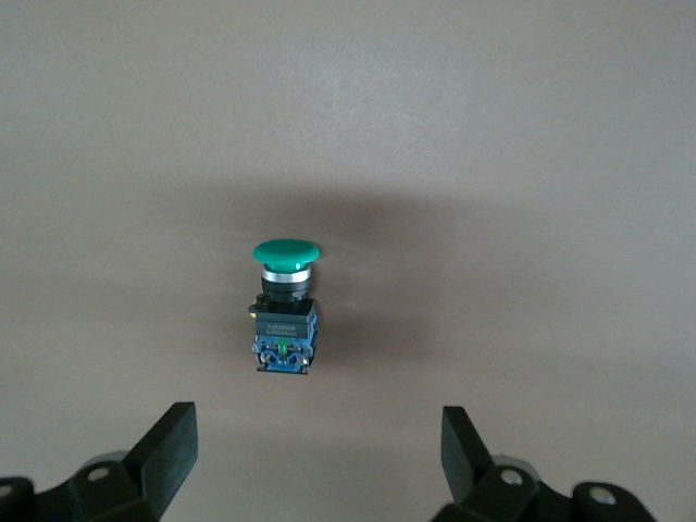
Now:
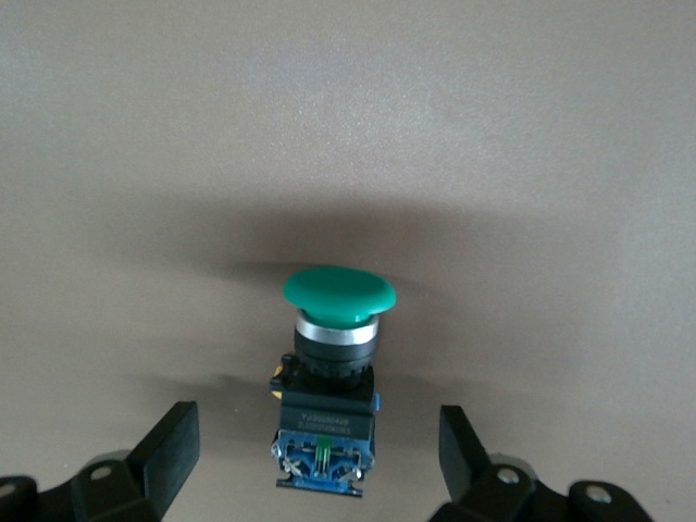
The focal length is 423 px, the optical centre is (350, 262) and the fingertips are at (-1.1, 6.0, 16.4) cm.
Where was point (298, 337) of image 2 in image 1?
[263, 281]
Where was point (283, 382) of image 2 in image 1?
[256, 308]
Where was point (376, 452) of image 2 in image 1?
[318, 349]
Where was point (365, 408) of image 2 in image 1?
[304, 319]
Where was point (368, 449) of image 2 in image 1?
[308, 344]
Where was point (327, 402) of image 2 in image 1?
[281, 317]
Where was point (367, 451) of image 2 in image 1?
[308, 346]
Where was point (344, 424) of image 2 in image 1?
[292, 330]
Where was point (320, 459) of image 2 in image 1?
[281, 352]
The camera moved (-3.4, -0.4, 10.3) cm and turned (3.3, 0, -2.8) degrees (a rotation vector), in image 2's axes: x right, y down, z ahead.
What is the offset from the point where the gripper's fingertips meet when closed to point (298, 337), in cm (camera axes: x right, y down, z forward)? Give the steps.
In image 1: (263, 281)
Lens distortion: small
With the camera's turn undone = (263, 281) rotated by (-3.3, 0, 2.8) degrees = (261, 301)
Parallax in x = 261 − 298 = -37 px
Pixels from centre = 261 − 350 = -89 px
Depth = (focal length × move right − pixels from centre × move ahead) ÷ parallax = (423 × (-3.4) − (-89) × 10.3) ÷ (-37) = (-1438.2 − (-916.7)) ÷ (-37) = -521.5 ÷ (-37) = 14.1 cm
Right of the camera = (x − centre x) × depth ÷ focal length = (298 − 350) × 14.1 ÷ 423 = -1.7 cm
Down from the camera = (y − centre y) × depth ÷ focal length = (337 − 262) × 14.1 ÷ 423 = 2.5 cm
From the fingertips = (right, down, depth) − fingertips = (-1.7, 2.5, 14.1) − (-1.1, 6.0, 16.4) = (-0.6, -3.5, -2.3) cm
Between the fingers? no
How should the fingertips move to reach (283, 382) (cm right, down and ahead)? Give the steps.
In image 1: (256, 308)
Lens distortion: small
With the camera's turn undone = (256, 308) rotated by (-3.3, 0, 2.8) degrees = (253, 328)
Parallax in y = 328 − 382 = -54 px
Pixels from centre = 328 − 262 = 66 px
Depth = (focal length × move down − pixels from centre × move ahead) ÷ parallax = (423 × (-0.4) − 66 × 10.3) ÷ (-54) = (-169.2 − 679.8) ÷ (-54) = -849 ÷ (-54) = 15.7 cm
Right of the camera = (x − centre x) × depth ÷ focal length = (283 − 350) × 15.7 ÷ 423 = -2.5 cm
Down from the camera = (y − centre y) × depth ÷ focal length = (382 − 262) × 15.7 ÷ 423 = 4.5 cm
From the fingertips = (right, down, depth) − fingertips = (-2.5, 4.5, 15.7) − (-1.1, 6.0, 16.4) = (-1.4, -1.5, -0.7) cm
Between the fingers? maybe
